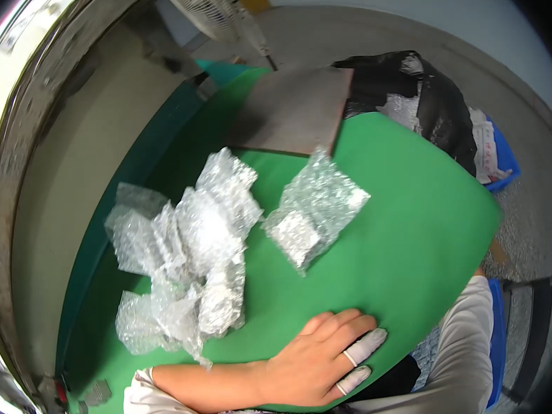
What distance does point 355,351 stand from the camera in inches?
6.19

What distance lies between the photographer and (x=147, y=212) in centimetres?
31.7

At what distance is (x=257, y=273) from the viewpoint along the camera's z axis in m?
0.271

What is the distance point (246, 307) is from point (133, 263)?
163 mm

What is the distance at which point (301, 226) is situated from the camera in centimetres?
24.8

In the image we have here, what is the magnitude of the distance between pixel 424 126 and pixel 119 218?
0.605 meters

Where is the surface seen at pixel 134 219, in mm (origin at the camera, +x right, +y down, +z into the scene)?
(-188, 14, 243)

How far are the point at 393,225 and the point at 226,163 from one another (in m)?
0.203

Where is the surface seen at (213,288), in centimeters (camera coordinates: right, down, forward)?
(-6.2, 8.2, 19.9)

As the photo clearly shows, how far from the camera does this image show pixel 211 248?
0.820 ft

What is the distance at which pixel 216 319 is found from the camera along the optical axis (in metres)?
0.181

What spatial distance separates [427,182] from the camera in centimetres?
21.2

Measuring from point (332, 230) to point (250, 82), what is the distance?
1.204 feet

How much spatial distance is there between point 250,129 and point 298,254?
23.0 cm

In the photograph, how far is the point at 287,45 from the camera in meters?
1.881

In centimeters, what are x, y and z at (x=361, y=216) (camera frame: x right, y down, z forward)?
(10.2, 1.1, 24.4)

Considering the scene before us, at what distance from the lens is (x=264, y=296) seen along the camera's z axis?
0.259 metres
